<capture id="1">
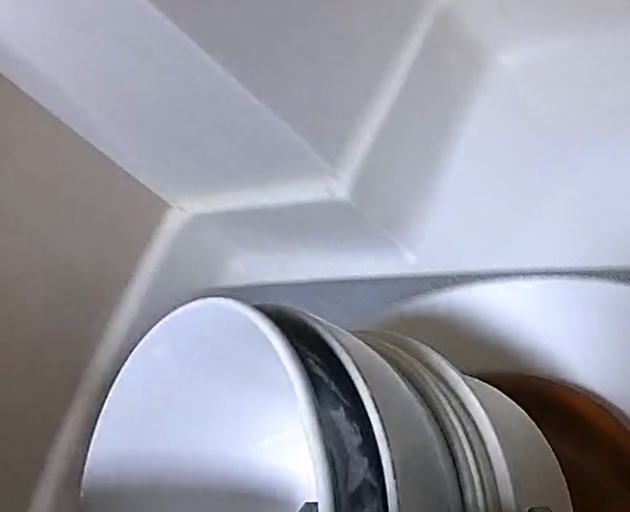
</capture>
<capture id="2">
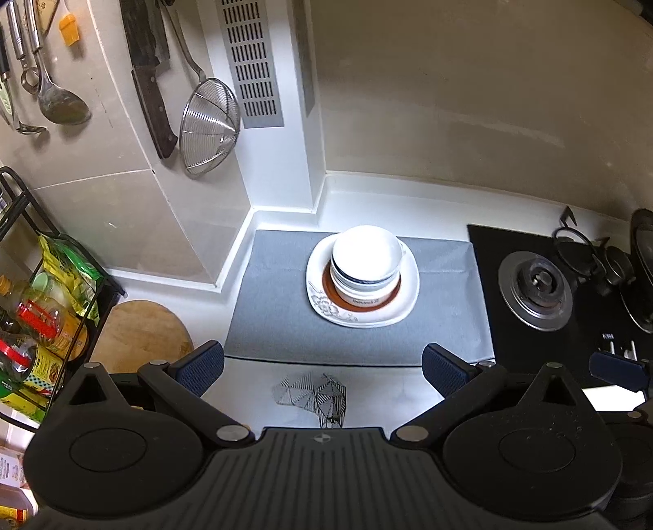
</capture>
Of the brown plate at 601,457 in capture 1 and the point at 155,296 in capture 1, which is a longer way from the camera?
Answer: For the brown plate at 601,457 in capture 1 versus the point at 155,296 in capture 1, the deeper object is the point at 155,296 in capture 1.
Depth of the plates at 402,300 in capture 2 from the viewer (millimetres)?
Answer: The distance between the lens and the plates at 402,300 in capture 2 is 548 millimeters.
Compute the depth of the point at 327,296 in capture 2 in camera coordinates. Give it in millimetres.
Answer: The image puts the point at 327,296 in capture 2 at a depth of 563 millimeters.
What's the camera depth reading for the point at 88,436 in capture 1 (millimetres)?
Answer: The point at 88,436 in capture 1 lies at roughly 379 millimeters from the camera.
